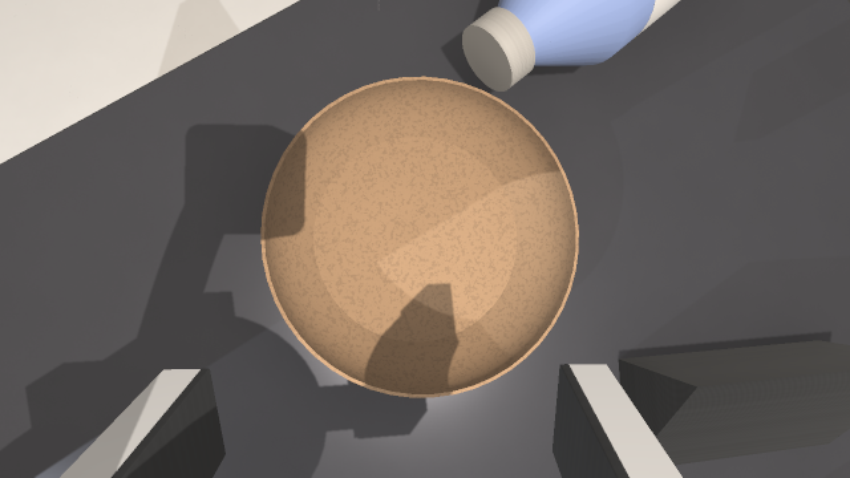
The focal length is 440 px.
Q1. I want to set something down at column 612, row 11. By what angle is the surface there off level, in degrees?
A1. 50°

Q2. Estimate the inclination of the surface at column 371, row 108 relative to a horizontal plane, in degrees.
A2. 62°

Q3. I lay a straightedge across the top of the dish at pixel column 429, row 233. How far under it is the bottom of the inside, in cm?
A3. 2.7 cm

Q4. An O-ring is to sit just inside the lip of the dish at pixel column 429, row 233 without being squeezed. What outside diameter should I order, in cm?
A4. 12.6 cm

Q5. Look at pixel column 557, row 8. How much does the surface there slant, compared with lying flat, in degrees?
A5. 34°

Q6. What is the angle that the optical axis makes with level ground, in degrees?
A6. 80°

